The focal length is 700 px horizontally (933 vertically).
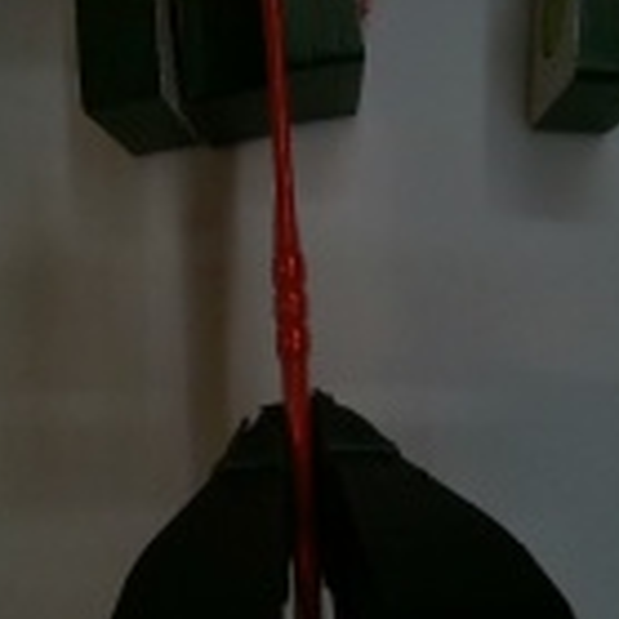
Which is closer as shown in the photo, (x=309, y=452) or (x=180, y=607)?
(x=180, y=607)

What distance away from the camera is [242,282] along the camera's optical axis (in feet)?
0.671

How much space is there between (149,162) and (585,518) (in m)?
0.146

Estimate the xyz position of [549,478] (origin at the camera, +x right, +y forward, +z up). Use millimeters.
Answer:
(67, 198, -36)

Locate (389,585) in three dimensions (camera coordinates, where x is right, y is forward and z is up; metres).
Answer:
(0.009, 0.081, -0.024)

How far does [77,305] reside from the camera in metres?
0.205

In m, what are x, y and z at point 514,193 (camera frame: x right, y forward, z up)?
(0.058, 0.206, 0.024)

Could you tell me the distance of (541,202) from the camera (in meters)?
0.205

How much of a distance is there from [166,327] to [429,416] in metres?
0.078

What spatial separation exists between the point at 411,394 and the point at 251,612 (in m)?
0.130

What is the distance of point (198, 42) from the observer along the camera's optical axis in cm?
17.1

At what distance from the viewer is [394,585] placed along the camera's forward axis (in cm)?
8.1

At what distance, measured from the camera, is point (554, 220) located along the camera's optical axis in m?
0.205

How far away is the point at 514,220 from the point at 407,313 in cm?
3.6

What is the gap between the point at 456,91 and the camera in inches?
8.21

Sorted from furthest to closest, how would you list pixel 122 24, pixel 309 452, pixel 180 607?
pixel 122 24, pixel 309 452, pixel 180 607

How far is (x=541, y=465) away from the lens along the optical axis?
19.8cm

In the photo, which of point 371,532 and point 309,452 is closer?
point 371,532

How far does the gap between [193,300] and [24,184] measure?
0.194ft

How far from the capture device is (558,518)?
0.197 metres

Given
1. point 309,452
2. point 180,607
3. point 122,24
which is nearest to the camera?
point 180,607

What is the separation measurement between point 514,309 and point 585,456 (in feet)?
0.119

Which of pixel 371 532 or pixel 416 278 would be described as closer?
pixel 371 532
